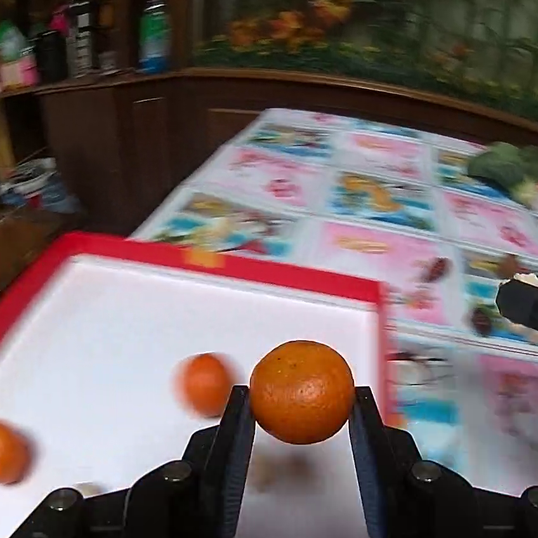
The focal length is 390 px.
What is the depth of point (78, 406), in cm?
19.6
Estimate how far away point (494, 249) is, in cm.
39.7
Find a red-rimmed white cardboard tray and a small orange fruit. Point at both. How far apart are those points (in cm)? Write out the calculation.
Red-rimmed white cardboard tray: at (78, 354), depth ≈ 22.4 cm
Small orange fruit: at (205, 377), depth ≈ 18.8 cm
Gap across the image ≈ 9.8 cm
Depth gap = 22.4 − 18.8 = 3.6 cm
Straight-line distance = √(gap across the image² + depth gap²) = √(9.8² + 3.6²) = 10.4 cm
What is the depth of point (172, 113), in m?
1.353
